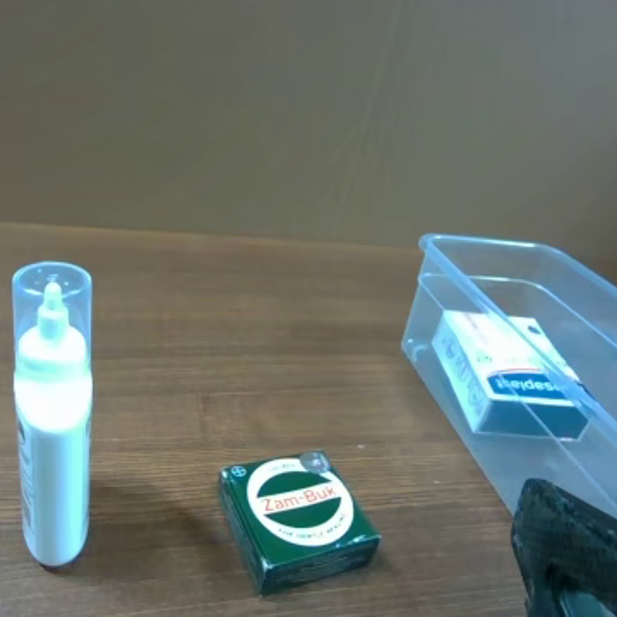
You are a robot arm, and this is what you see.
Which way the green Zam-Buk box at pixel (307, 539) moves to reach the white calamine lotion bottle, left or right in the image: left.
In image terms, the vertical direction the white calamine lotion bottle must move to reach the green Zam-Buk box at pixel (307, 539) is down.
